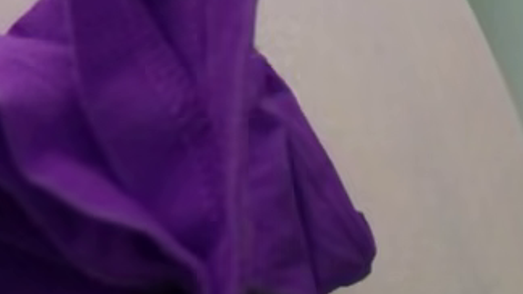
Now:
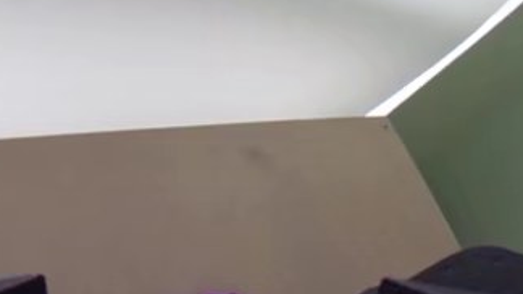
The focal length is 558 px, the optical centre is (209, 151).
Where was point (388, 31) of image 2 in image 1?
out of view
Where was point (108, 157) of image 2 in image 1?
out of view
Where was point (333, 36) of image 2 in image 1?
out of view
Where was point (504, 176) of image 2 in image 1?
out of view
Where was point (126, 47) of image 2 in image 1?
out of view
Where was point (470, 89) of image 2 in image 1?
out of view
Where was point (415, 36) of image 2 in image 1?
out of view
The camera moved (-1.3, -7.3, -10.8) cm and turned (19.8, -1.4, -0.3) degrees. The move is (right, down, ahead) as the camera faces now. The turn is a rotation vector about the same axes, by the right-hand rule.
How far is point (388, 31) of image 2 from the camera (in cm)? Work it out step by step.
In image 1: out of view, so can't triangulate
Depth by eye: about 76.7 cm
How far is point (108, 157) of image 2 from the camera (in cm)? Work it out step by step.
In image 1: out of view, so can't triangulate
Depth by eye: about 47.9 cm
